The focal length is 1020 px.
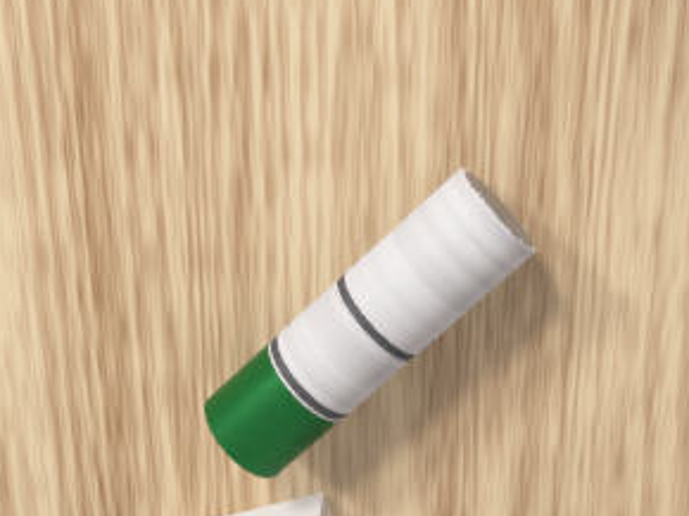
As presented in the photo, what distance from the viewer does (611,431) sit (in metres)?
0.214

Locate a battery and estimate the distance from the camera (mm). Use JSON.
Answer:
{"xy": [367, 324], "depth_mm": 188}

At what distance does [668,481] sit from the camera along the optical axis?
216 millimetres

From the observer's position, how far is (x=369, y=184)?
7.89 inches

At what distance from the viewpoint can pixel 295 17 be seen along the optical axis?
191 mm

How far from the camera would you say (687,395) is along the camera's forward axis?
0.688ft

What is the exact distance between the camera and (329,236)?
0.204m
